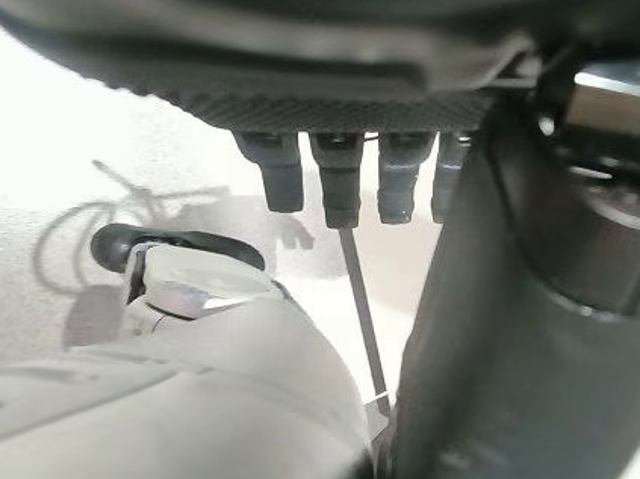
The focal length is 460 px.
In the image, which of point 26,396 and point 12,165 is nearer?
point 26,396

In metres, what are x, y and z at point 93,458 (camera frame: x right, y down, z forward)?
(-0.030, 0.029, 0.066)

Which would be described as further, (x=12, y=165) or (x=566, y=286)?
(x=12, y=165)

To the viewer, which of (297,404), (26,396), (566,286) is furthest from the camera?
(297,404)

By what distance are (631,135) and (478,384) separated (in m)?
0.033

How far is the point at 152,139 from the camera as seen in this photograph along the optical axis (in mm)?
639

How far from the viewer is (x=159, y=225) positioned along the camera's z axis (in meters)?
0.648

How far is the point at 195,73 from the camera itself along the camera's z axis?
2.51 inches

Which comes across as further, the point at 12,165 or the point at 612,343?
the point at 12,165

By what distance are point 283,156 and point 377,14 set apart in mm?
76

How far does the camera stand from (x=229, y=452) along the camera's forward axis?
0.259ft

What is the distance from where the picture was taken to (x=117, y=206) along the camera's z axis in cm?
63.5

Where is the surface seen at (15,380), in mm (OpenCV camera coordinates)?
(-42, 20, 72)

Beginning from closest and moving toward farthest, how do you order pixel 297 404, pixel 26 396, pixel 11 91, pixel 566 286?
pixel 566 286
pixel 26 396
pixel 297 404
pixel 11 91

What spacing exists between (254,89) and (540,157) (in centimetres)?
4.1

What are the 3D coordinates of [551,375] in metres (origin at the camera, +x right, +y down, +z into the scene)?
(0.026, 0.015, 0.047)

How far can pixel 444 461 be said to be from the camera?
6.3cm

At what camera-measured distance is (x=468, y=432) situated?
0.057 metres

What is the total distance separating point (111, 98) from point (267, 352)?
599 millimetres

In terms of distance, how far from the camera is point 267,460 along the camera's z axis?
8.3 cm

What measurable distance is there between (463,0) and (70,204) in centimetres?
65.5

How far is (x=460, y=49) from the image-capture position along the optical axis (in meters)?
0.052
